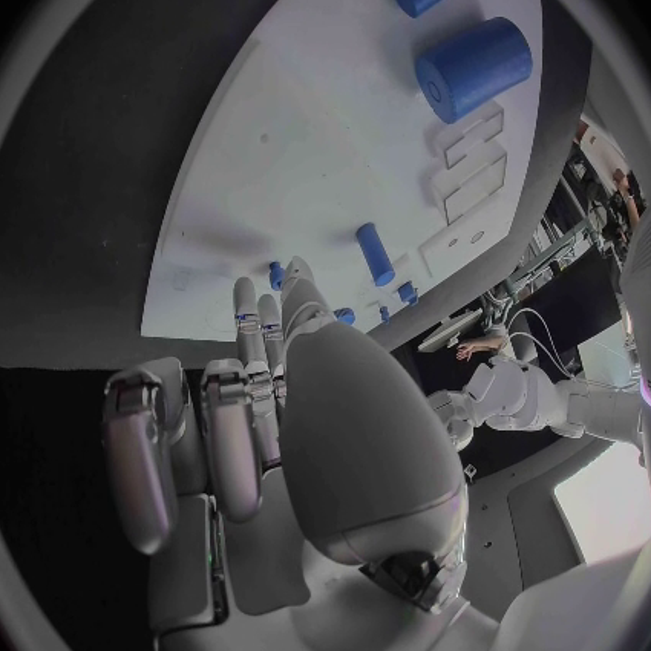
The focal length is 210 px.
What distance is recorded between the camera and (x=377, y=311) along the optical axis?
0.35 meters

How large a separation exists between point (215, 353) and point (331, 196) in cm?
22.6

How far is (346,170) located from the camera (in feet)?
0.36

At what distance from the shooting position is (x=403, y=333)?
623 millimetres

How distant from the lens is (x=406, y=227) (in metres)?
0.18

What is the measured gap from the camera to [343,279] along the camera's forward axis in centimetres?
21.8

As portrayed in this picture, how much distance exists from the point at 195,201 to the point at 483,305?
2073mm

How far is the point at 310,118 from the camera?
80 mm

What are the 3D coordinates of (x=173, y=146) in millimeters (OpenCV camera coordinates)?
(-75, -73, 72)

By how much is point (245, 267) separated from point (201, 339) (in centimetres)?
11.8

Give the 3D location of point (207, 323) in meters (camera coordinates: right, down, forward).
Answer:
(-0.121, -0.002, 0.191)

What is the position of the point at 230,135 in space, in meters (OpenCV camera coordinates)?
(-0.041, -0.067, 0.071)

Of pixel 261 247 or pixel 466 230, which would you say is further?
pixel 466 230

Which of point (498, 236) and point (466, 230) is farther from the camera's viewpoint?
point (498, 236)

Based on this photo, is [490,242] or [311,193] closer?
[311,193]

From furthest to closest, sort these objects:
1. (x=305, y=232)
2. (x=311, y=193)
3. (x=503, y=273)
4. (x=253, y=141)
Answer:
(x=503, y=273)
(x=305, y=232)
(x=311, y=193)
(x=253, y=141)

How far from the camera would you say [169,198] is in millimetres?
92

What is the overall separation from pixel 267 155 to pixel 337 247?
0.09 meters

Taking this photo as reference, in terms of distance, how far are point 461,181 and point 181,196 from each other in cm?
19.0

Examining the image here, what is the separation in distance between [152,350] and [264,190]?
200 millimetres

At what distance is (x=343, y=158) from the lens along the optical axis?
0.10 meters

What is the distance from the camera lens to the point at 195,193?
83 mm

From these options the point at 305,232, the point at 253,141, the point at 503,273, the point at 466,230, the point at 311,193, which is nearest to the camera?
the point at 253,141
